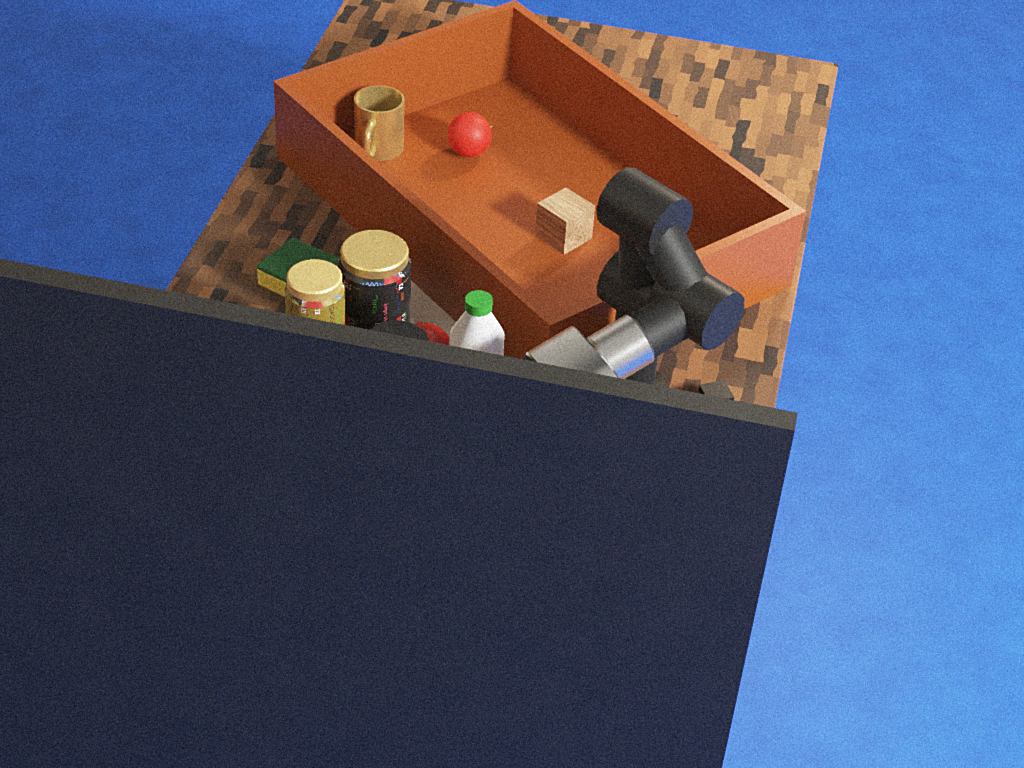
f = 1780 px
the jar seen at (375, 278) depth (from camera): 2.1 meters.
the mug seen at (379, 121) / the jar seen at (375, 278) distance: 0.4 meters.
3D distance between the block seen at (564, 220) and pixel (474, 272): 0.2 meters.
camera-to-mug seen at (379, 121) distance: 2.4 meters.
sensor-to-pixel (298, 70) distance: 3.8 meters.
